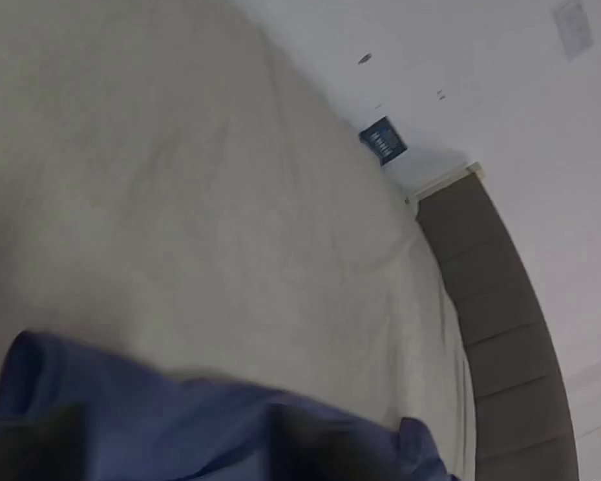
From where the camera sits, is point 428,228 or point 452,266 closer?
point 452,266

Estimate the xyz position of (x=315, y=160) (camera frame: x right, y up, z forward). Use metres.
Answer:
(0.030, 0.139, 0.647)

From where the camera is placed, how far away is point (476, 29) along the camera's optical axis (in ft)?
3.39

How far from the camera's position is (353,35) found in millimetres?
1047

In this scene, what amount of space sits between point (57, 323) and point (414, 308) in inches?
29.72

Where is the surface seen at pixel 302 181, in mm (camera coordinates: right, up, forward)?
(4, 87, 547)

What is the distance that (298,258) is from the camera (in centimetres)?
43.4

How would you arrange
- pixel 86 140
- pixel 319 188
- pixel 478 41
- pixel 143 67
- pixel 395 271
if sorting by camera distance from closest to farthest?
pixel 86 140, pixel 143 67, pixel 319 188, pixel 395 271, pixel 478 41

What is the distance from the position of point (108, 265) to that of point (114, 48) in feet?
0.78

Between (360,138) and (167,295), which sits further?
(360,138)

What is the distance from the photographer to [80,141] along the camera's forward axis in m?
0.22

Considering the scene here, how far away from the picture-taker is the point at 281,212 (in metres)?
0.44

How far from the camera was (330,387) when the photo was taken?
1.281 feet

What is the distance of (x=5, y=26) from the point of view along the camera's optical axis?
0.19 meters

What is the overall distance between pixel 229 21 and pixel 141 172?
1.929ft

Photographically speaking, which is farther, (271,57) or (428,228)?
(428,228)

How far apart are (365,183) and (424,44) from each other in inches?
22.53

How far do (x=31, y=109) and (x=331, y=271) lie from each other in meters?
0.40

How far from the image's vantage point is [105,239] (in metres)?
0.21

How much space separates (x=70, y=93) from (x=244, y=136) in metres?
0.24

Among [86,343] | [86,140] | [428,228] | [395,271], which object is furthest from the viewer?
[428,228]

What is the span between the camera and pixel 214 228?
1.041ft

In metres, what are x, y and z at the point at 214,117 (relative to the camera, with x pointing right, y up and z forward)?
(-0.093, 0.142, 0.403)
